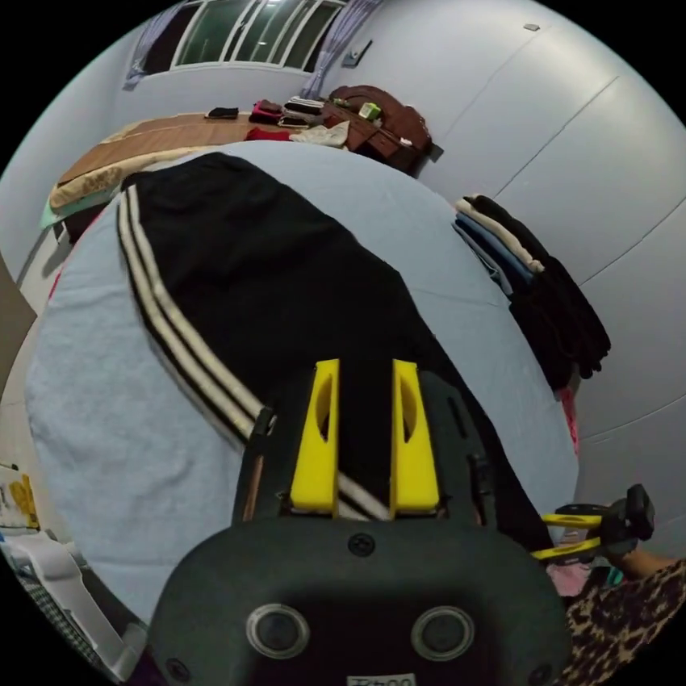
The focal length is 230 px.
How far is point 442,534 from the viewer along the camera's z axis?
0.130ft

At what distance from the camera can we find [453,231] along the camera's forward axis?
0.59m

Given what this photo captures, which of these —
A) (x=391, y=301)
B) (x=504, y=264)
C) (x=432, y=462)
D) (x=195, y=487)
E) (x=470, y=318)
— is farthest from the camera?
(x=504, y=264)

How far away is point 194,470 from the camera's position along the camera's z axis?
14.2 centimetres

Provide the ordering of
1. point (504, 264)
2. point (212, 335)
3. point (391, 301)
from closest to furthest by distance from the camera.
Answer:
point (212, 335) → point (391, 301) → point (504, 264)

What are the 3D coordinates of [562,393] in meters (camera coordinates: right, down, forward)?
(0.565, 0.114, 0.407)

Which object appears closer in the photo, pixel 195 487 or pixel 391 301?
pixel 195 487

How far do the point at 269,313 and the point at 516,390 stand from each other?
1.424 feet

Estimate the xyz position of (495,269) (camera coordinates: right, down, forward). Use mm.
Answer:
(412, -215, 524)

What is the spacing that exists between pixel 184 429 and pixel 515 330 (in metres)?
0.64

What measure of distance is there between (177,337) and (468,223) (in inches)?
28.48

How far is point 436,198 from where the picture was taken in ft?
2.31

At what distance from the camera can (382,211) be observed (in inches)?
17.98

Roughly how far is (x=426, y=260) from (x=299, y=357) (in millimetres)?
342

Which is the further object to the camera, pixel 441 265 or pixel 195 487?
pixel 441 265

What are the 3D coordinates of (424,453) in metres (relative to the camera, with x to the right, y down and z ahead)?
(0.028, 0.038, 0.070)

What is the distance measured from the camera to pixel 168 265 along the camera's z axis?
20.8 cm

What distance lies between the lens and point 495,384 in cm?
32.6

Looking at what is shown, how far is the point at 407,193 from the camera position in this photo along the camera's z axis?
1.968 feet

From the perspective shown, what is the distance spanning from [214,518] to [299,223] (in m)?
0.34

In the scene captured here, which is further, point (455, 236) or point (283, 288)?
point (455, 236)

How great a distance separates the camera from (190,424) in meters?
0.16

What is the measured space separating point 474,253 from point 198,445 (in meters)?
0.73
